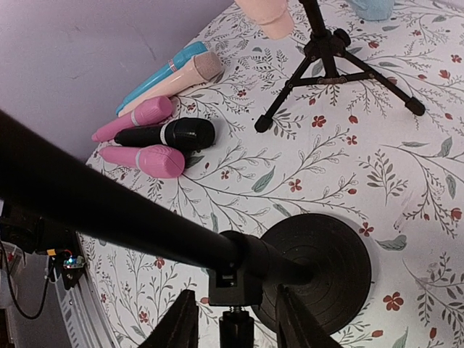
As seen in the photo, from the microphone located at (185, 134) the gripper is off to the right.
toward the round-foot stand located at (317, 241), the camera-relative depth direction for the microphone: closer
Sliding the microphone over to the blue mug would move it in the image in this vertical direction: up.
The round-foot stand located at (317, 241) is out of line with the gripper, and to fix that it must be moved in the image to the left.
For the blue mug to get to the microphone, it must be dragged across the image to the left.
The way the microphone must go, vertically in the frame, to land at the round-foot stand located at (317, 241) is down.
